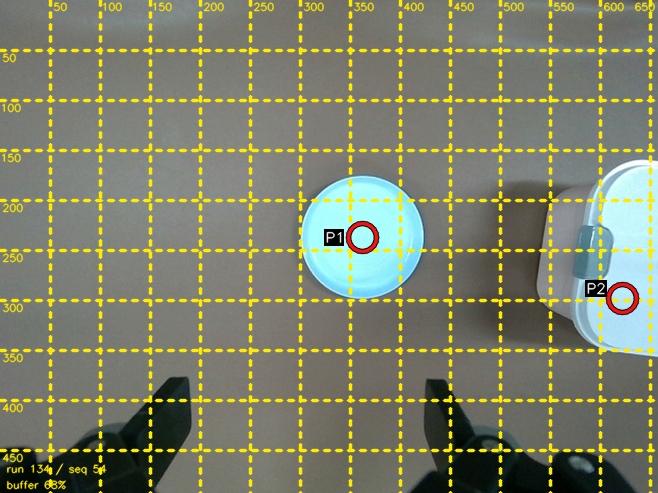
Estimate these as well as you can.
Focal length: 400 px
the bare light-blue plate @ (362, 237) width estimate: 19cm
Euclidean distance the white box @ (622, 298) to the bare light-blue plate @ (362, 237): 35cm
